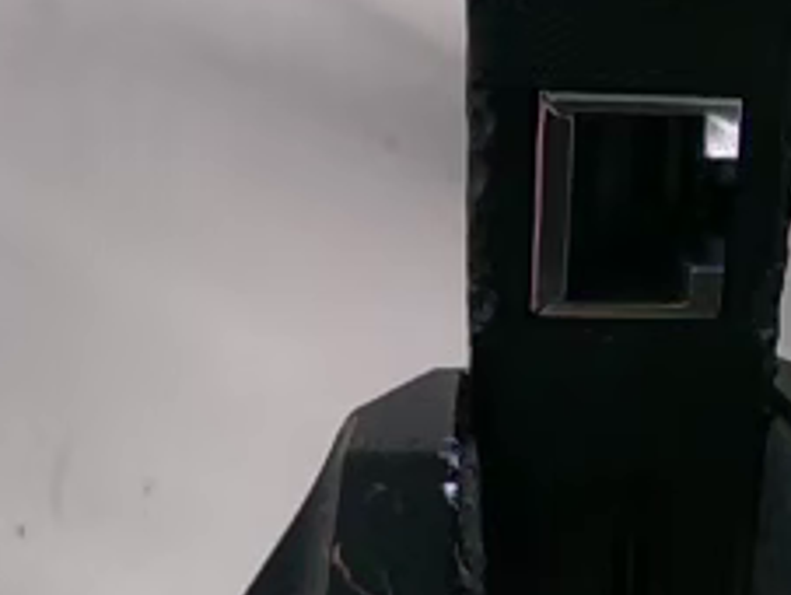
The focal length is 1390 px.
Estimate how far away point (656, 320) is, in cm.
8.8
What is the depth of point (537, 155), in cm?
8.5
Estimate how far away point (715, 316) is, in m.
0.088
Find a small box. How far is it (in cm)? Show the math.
Location: (621, 393)
Edges: (471, 276), (783, 285)
Size in the image = sqrt((783 - 471)^2 + (285 - 276)^2) = 312 px
Real size ≈ 2.0 cm
Distance from the camera = focal length * real size / size in the image = 1390 * 2.0 / 312 = 8.9 cm
